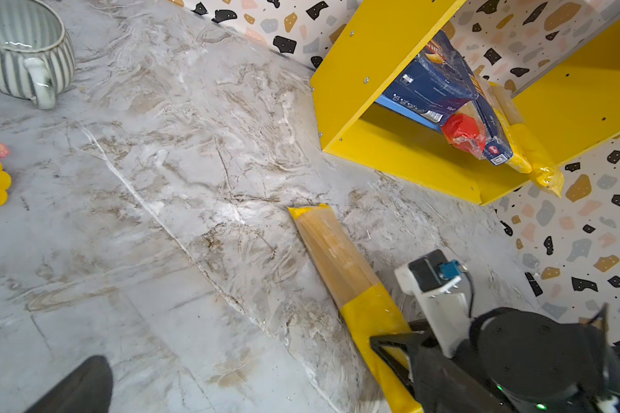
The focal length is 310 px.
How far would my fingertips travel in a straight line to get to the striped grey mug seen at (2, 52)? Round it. 0.40 m.
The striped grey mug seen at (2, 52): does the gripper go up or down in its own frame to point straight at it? Up.
